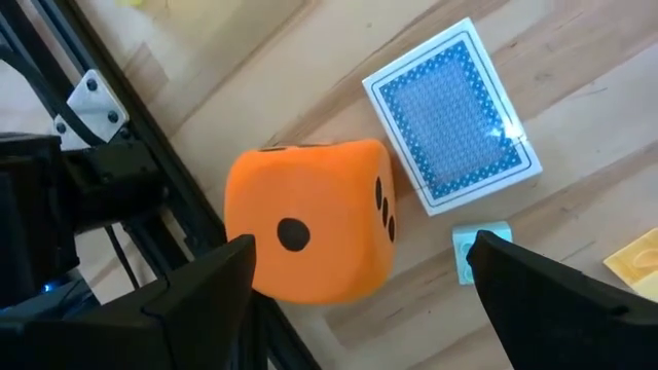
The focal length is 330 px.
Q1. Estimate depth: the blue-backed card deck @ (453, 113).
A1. The blue-backed card deck @ (453, 113) is at a depth of 18.5 cm.

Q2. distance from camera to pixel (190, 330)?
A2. Pixel (190, 330) is at a depth of 6.8 cm.

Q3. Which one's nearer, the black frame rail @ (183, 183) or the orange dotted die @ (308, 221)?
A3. Measured from the camera, the closer of the black frame rail @ (183, 183) and the orange dotted die @ (308, 221) is the orange dotted die.

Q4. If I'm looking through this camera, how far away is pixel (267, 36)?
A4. The camera is separated from pixel (267, 36) by 23.1 cm.

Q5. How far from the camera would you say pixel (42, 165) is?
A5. Looking through the camera, pixel (42, 165) is about 16.7 cm away.

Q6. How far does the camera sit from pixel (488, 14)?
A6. The camera is separated from pixel (488, 14) by 18.6 cm.

